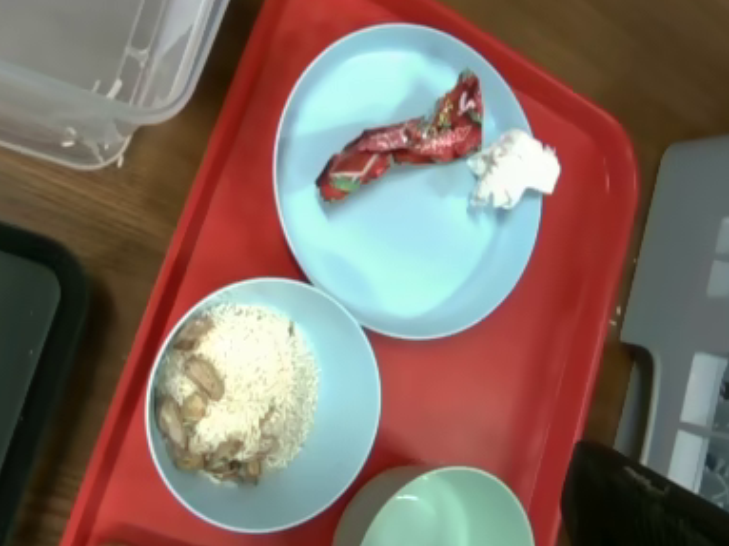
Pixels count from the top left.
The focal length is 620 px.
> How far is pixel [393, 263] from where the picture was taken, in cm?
37.7cm
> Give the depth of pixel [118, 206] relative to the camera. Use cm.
30.0cm
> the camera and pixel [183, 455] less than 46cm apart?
yes
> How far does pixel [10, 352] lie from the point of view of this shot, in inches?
10.6in
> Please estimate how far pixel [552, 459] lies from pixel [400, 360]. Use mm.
134mm
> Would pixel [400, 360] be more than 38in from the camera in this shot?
no
